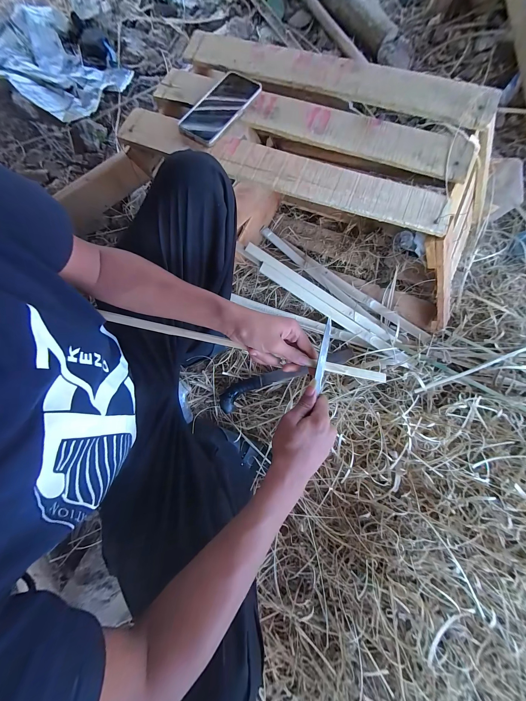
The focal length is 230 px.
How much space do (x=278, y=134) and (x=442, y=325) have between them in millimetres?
571

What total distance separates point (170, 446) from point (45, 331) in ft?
0.90

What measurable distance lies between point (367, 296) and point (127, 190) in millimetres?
772

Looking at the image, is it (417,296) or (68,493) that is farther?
(417,296)

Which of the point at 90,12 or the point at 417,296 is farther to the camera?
the point at 90,12

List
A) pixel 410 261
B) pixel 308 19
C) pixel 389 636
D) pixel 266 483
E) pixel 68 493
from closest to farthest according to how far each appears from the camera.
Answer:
pixel 68 493 < pixel 266 483 < pixel 389 636 < pixel 410 261 < pixel 308 19

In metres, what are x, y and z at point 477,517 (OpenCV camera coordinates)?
(0.457, 0.355, 0.494)

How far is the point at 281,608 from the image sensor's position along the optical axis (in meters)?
0.49

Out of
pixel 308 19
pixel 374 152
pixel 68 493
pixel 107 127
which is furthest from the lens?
pixel 308 19

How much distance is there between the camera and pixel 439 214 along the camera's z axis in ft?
1.21

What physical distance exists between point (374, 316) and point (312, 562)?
2.033ft

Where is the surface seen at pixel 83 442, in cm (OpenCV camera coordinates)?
(-17.6, 9.0, 22.8)

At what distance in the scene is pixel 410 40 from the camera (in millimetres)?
801

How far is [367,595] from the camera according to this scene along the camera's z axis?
46.9 cm

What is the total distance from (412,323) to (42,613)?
2.613 ft

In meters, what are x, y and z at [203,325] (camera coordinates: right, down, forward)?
(-0.089, -0.038, 0.347)

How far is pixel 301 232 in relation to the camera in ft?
2.26

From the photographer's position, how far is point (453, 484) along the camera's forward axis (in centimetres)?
52.8

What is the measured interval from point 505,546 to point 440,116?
2.734 feet

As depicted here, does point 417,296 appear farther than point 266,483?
Yes

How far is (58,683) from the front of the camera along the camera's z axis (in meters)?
0.15

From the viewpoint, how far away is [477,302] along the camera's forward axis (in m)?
0.64

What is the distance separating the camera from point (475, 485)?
1.703ft
